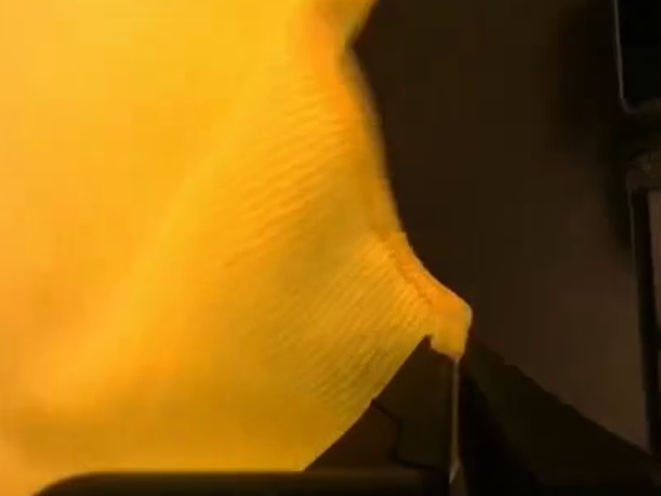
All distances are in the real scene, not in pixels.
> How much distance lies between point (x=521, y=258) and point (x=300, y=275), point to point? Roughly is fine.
7 cm
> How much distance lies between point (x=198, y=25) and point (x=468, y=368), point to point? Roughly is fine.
10 cm
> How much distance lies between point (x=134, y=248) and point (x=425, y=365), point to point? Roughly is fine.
8 cm
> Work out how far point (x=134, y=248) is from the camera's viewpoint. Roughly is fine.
13 cm
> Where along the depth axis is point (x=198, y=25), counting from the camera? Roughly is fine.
13 cm
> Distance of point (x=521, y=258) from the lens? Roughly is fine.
15 cm
